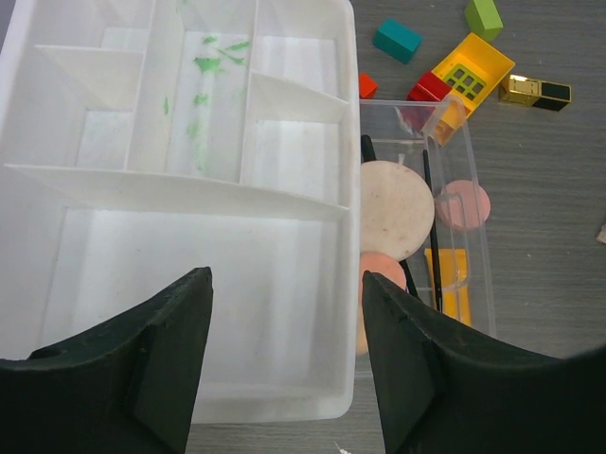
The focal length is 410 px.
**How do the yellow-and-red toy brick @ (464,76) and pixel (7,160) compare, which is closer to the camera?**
pixel (7,160)

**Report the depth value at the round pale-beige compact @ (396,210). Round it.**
34cm

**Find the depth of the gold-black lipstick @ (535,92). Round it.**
48cm

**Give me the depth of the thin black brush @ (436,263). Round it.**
42cm

